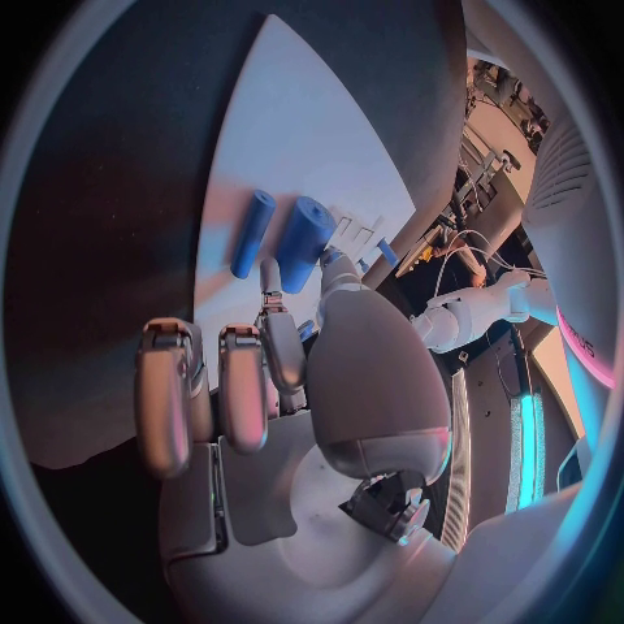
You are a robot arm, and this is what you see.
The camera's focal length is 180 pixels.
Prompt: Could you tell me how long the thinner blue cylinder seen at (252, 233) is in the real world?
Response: 47 mm

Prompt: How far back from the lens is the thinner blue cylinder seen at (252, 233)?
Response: 95 mm

